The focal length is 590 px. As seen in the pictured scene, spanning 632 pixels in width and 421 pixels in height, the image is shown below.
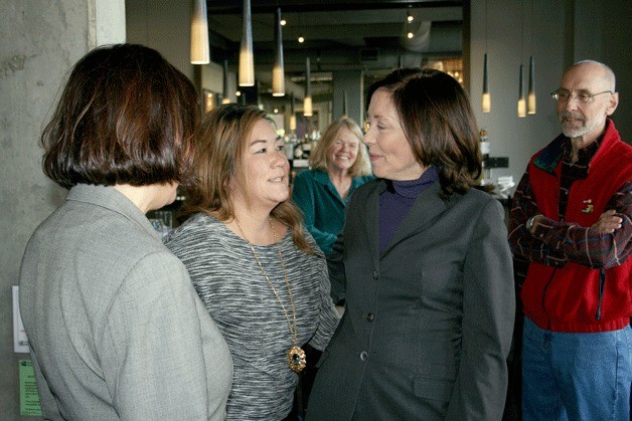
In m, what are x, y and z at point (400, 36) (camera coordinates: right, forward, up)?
(1.93, 13.52, 4.00)

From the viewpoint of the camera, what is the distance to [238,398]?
1729mm

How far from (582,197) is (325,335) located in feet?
4.05

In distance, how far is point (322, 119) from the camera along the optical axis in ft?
92.5

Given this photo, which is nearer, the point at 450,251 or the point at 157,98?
the point at 157,98

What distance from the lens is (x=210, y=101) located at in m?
14.3

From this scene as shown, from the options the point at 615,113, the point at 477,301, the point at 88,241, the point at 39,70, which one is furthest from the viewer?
the point at 615,113

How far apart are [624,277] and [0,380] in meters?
2.33

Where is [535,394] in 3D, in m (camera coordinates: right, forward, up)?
(0.95, 2.53, -0.79)

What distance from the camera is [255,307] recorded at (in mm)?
1772

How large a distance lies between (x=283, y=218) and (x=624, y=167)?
138 centimetres

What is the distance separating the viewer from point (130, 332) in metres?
0.97

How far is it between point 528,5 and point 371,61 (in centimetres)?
527

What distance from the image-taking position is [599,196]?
239cm

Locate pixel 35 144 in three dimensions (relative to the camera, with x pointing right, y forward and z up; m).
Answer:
(-0.92, 1.93, 0.22)

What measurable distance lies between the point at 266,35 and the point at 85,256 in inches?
510

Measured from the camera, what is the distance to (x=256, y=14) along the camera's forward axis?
443 inches

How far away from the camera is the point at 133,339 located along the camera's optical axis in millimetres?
969

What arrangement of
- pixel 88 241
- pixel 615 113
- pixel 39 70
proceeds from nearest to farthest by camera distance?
pixel 88 241
pixel 39 70
pixel 615 113

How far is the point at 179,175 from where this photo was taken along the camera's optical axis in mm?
1202

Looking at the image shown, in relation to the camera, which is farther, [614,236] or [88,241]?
[614,236]

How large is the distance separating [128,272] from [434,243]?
97cm
